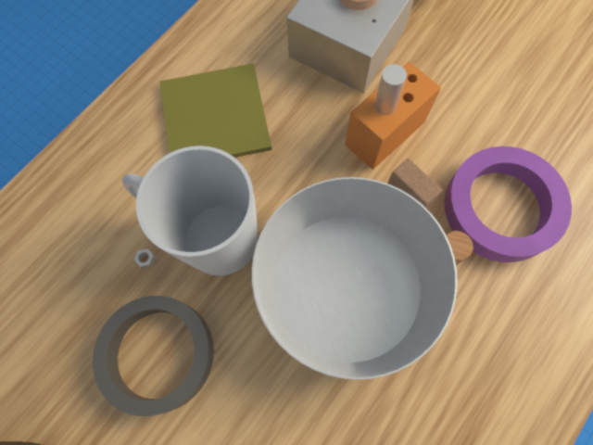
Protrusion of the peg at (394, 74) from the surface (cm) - 4.6 centimeters
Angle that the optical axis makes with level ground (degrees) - 72 degrees
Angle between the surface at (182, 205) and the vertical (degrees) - 5 degrees
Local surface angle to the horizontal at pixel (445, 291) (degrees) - 84 degrees
